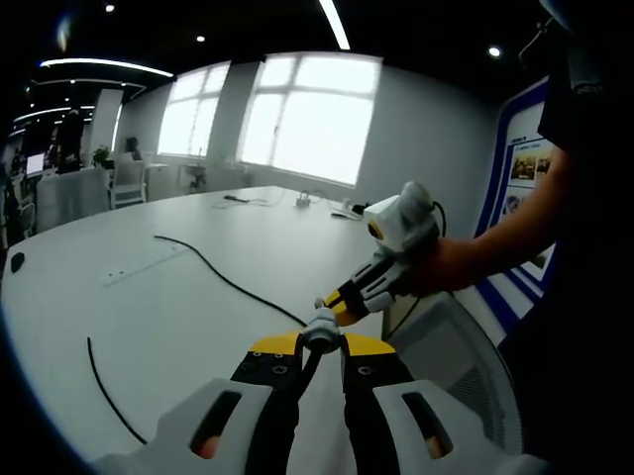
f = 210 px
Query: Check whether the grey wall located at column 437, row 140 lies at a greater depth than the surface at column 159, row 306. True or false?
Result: True.
